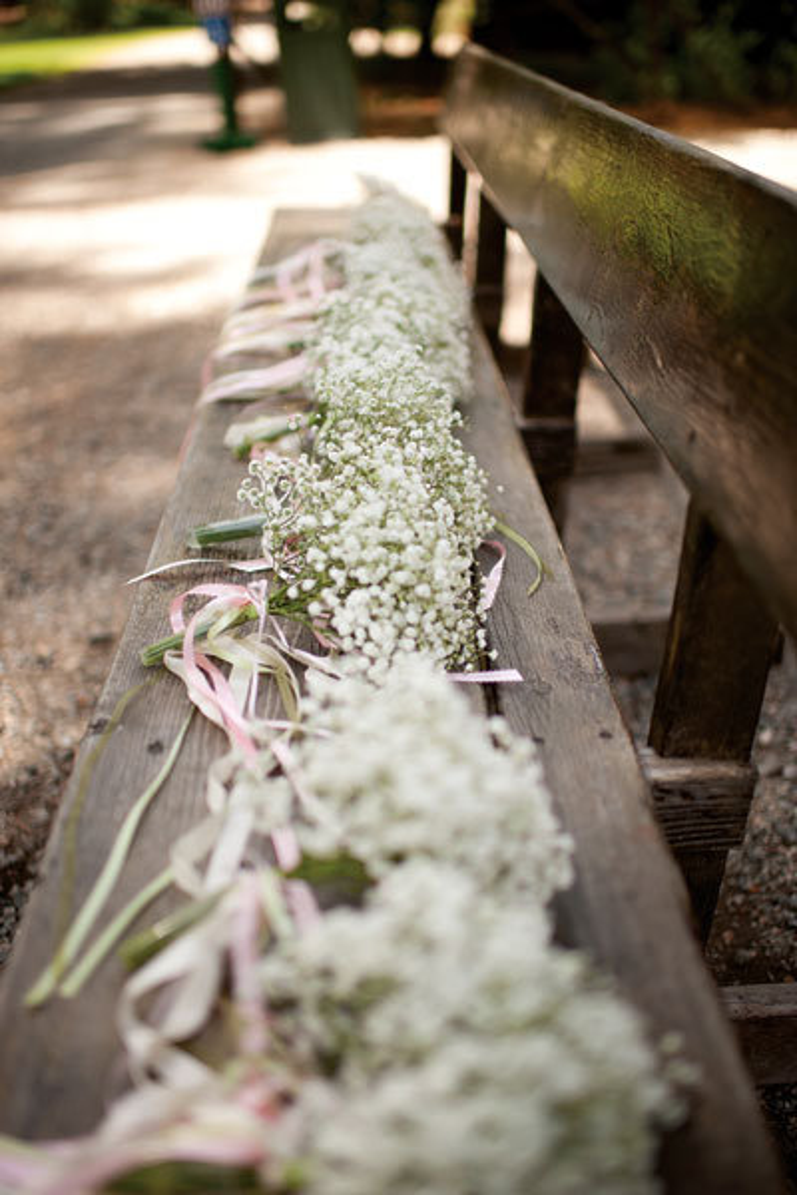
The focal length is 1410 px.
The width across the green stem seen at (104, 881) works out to 0.008 m.
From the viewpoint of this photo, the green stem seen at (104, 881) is 0.651 m away.
